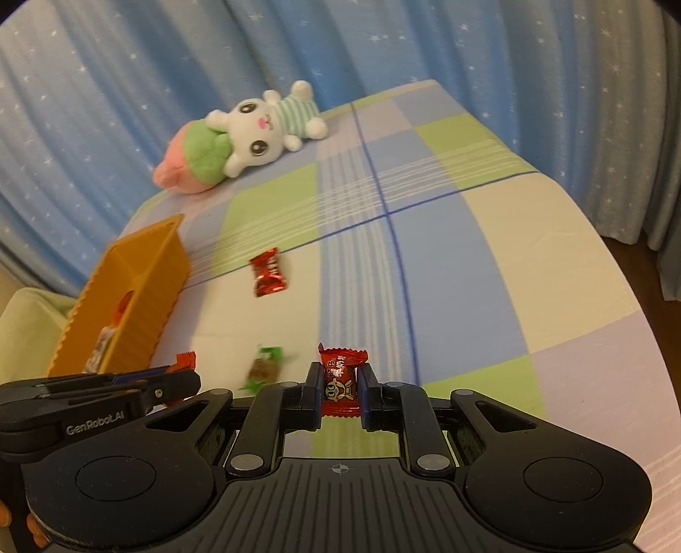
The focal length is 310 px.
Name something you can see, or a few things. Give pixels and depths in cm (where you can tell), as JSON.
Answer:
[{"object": "green candy", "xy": [266, 365], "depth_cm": 23.2}, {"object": "pale chair", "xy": [25, 323]}]

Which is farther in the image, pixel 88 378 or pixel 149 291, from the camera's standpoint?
pixel 149 291

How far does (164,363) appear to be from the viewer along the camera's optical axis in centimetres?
30.3

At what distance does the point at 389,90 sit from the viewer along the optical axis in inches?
21.03

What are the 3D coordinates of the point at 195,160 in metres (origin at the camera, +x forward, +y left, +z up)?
(0.458, 0.240, 0.224)

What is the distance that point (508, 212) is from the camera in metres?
0.244

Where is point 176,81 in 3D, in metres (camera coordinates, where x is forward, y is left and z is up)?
(0.580, 0.402, 0.525)

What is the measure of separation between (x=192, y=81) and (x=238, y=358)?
73.6 cm

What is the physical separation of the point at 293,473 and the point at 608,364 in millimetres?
198

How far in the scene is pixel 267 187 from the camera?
44.1 cm

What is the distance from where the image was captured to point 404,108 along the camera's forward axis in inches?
17.61

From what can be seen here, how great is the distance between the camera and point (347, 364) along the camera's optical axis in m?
0.143

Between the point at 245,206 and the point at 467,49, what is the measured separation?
0.627 metres

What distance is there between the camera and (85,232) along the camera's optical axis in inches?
35.65

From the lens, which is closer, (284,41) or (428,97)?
(428,97)

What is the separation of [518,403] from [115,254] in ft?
1.809

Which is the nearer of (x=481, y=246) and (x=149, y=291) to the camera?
(x=481, y=246)

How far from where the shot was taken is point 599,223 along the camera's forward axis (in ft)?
2.928
